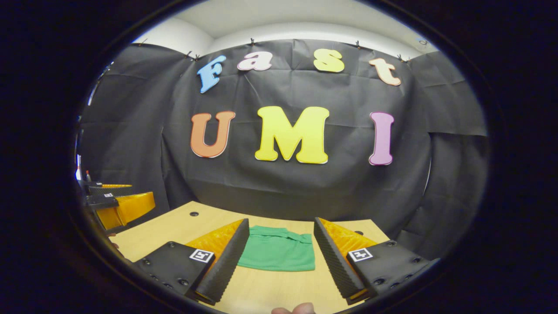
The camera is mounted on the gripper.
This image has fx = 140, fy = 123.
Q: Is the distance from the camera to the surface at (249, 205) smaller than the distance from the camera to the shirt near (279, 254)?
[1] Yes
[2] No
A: 2
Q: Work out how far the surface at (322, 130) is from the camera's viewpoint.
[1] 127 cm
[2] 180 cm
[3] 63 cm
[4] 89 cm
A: 3
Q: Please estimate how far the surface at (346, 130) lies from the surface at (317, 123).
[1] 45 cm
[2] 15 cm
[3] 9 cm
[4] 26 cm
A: 2
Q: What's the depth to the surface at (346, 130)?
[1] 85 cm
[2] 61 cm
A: 2
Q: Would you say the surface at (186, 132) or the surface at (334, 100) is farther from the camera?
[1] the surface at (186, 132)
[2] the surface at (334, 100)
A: 1
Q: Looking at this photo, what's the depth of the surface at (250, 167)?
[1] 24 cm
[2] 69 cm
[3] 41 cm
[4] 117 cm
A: 2
